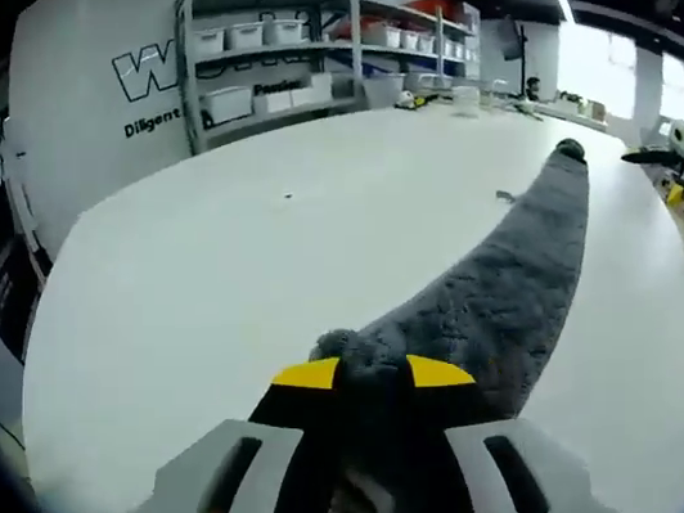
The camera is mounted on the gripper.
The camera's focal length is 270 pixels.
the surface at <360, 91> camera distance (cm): 215.7
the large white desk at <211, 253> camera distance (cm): 28.7
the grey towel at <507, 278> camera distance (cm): 17.1
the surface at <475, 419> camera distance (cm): 6.3
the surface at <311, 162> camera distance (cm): 51.5
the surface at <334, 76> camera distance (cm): 233.3
